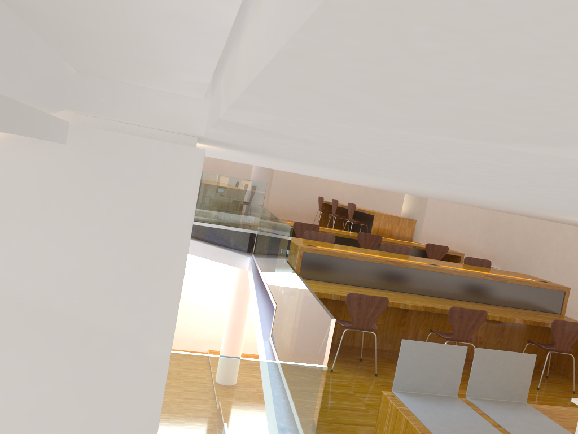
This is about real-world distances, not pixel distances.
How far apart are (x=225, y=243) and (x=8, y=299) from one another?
6926 millimetres

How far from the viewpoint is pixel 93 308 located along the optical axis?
4.00 feet

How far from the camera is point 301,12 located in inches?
10.2

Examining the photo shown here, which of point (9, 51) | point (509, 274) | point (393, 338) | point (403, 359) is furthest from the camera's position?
point (509, 274)

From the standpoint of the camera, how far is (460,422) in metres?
2.80

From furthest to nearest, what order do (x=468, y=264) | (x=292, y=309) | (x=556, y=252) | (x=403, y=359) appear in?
(x=556, y=252)
(x=468, y=264)
(x=292, y=309)
(x=403, y=359)

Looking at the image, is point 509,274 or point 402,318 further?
point 509,274

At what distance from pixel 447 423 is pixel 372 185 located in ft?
4.59

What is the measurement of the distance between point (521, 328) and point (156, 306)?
521 cm

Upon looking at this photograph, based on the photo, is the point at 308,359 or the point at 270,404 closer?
the point at 270,404

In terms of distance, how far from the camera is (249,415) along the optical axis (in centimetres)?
280

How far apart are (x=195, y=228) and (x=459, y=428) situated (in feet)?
19.0

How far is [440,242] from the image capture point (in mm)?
11061

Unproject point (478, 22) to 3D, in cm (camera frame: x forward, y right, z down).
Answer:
(21, 8, -8)

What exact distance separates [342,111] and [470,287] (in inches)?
208

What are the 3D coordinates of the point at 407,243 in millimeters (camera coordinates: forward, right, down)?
(7887, 1872, 422)

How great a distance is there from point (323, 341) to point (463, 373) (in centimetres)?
250

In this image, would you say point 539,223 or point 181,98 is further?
point 539,223

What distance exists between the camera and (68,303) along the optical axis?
3.96ft

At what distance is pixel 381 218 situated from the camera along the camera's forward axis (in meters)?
8.43

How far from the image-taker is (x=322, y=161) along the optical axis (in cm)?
135

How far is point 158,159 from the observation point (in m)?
1.22

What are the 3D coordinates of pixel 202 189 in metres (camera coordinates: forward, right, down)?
(7.65, -1.32, -0.43)
